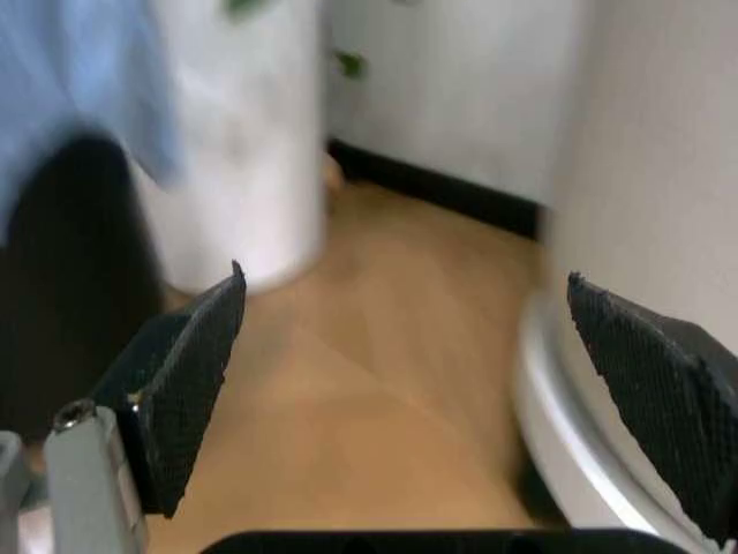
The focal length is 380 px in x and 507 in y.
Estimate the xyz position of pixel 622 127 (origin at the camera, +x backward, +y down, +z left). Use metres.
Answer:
(-0.253, -0.079, -0.177)

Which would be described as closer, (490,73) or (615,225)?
(615,225)

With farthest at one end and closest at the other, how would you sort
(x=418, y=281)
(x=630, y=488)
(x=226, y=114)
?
1. (x=418, y=281)
2. (x=226, y=114)
3. (x=630, y=488)

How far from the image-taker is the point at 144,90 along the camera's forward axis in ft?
0.850

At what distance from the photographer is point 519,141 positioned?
2.450 ft

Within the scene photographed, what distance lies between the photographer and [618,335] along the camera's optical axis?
95 mm

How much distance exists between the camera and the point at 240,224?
1.920 ft

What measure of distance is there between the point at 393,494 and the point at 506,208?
0.548 m

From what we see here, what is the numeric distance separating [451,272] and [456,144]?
25.9 centimetres

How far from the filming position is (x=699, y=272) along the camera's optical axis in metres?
0.203

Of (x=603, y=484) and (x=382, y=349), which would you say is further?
(x=382, y=349)

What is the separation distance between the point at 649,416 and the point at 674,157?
0.183 metres

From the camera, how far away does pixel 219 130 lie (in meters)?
0.523

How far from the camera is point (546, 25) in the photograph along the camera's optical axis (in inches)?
26.06

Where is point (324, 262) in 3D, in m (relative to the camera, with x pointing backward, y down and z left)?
(-0.735, -0.026, 0.084)

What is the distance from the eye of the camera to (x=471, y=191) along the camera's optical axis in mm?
827

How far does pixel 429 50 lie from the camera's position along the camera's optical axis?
0.805 meters

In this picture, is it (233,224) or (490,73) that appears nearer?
(233,224)

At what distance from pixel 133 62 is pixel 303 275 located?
46.6cm

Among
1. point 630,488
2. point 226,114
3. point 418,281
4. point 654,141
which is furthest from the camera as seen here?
point 418,281

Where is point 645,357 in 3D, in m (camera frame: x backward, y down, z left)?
(-0.086, 0.014, -0.066)

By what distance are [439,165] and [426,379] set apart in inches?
18.70

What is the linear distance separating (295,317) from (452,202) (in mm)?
440
